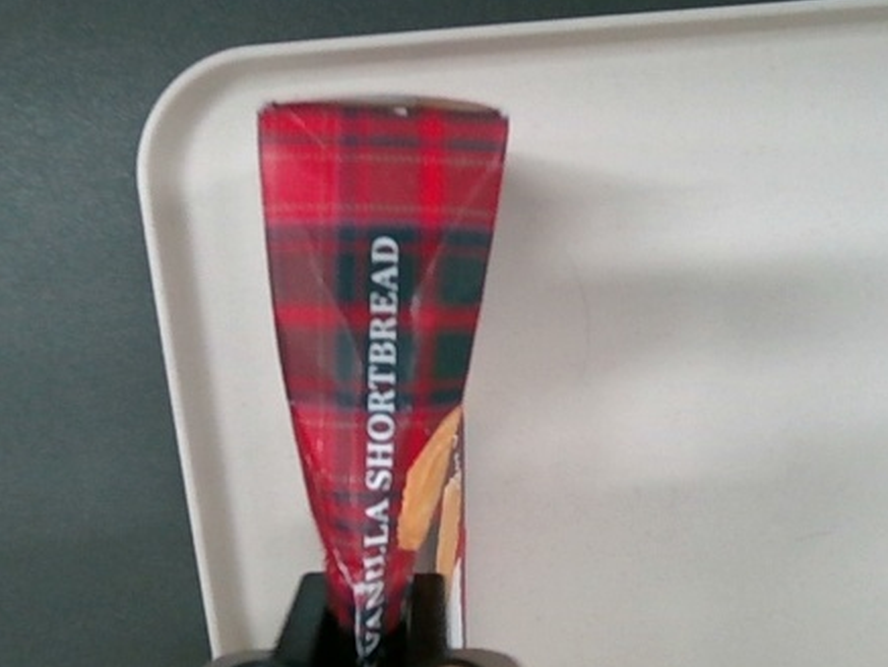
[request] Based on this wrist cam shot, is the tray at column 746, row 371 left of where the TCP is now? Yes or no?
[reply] No.
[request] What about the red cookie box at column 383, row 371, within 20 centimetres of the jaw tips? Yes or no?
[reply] Yes.
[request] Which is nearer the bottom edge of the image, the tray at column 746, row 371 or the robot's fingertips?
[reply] The robot's fingertips.
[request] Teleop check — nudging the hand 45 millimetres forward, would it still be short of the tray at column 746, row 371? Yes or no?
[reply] Yes.
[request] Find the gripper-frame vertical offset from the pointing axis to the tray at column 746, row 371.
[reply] Up: 3.5 centimetres.
